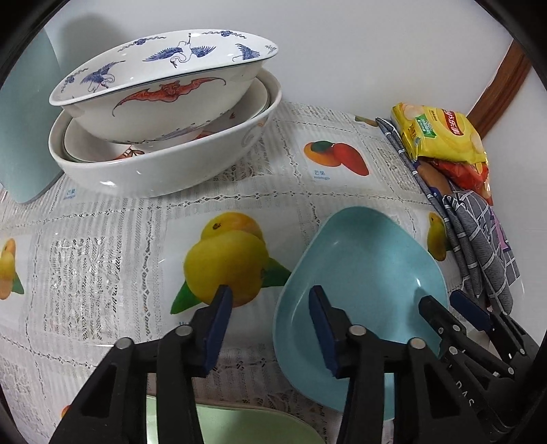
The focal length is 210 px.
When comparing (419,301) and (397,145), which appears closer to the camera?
(419,301)

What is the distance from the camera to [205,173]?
0.408 ft

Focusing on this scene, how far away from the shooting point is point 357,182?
0.20m

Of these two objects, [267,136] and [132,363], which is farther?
[267,136]

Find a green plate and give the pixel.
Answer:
[232,424]

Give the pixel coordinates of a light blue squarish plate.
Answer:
(362, 269)

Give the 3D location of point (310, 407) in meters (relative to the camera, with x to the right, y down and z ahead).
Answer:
(0.027, 0.112, 0.103)

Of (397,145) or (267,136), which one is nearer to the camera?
(267,136)

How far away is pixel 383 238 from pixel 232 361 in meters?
0.14

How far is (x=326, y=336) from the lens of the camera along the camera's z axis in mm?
78

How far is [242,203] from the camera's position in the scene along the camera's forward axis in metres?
0.15

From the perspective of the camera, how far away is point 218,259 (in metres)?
0.13

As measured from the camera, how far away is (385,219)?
0.477 feet

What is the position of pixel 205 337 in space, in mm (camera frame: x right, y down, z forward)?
(-25, 39, 73)

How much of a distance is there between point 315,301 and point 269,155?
143 mm

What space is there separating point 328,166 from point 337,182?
0.02 m

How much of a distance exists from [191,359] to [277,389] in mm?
74

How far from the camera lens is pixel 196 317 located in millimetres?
84

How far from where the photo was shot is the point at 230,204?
152mm
